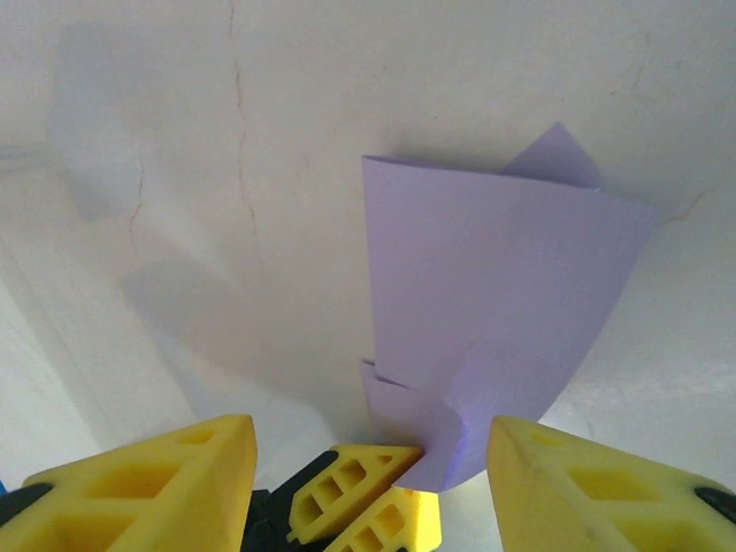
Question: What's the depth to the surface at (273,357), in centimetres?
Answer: 27.0 centimetres

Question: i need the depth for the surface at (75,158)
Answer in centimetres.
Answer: 35.1 centimetres

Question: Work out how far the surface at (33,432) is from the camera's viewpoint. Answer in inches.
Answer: 24.7 inches

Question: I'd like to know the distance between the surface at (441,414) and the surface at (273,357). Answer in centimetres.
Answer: 11.6 centimetres

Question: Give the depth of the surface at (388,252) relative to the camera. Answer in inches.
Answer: 7.1 inches

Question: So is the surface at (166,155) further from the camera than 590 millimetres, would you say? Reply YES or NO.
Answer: NO

